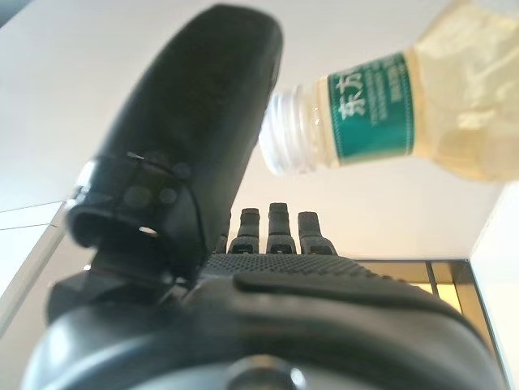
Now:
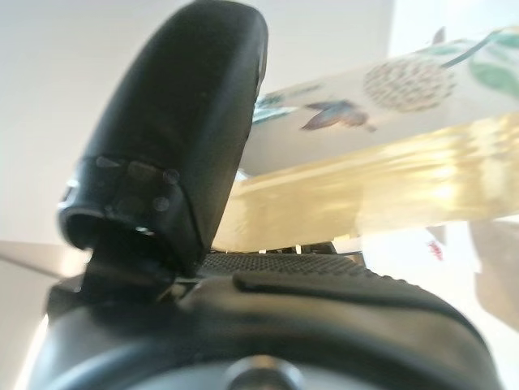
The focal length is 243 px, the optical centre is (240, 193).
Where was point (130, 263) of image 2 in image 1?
on the gripper
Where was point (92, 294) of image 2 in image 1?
on the gripper
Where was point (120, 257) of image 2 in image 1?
on the gripper
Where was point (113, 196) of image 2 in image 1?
on the gripper
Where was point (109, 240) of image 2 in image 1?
on the gripper
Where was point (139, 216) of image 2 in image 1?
on the gripper
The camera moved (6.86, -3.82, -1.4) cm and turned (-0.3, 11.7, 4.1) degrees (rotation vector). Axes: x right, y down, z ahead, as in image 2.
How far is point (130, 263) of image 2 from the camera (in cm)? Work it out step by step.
Match in image 1: it moves with the camera, so can't triangulate
Estimated depth ≈ 5.5 cm
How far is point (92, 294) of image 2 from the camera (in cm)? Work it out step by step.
Match in image 1: it moves with the camera, so can't triangulate
Estimated depth ≈ 5.5 cm
